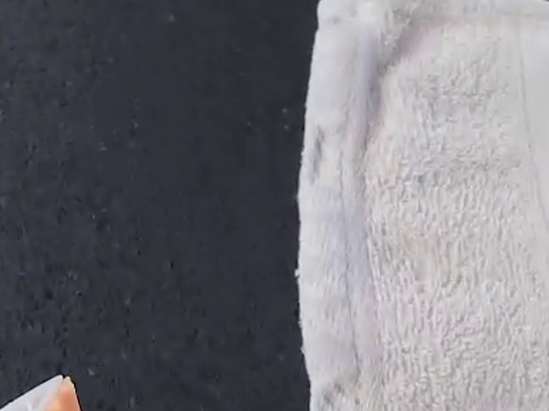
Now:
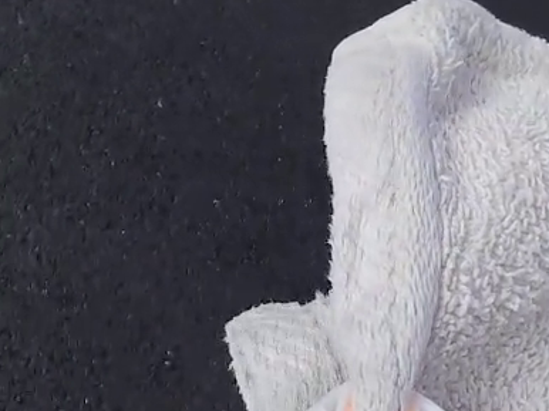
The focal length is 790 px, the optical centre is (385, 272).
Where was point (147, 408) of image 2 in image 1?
out of view
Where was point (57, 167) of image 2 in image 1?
out of view
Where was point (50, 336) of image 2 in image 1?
out of view
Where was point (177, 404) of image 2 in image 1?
out of view
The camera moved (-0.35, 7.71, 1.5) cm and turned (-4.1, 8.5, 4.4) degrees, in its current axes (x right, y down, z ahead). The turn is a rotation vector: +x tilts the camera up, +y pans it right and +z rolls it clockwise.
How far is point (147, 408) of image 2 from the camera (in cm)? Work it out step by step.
In image 1: out of view, so can't triangulate
Depth by eye ~ 14.5 cm
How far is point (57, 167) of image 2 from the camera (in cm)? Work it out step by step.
In image 1: out of view, so can't triangulate
Depth by eye ~ 15.8 cm
